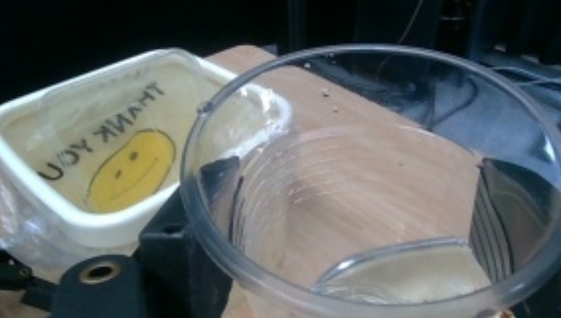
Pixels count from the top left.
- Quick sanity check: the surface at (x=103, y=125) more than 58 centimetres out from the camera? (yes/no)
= No.
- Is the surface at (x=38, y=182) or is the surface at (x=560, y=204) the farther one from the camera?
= surface at (x=38, y=182)
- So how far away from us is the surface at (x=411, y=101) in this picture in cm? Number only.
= 13.2
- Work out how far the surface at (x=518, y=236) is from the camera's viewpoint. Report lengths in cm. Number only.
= 8.8
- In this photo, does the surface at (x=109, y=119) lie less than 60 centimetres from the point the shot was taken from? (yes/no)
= Yes.
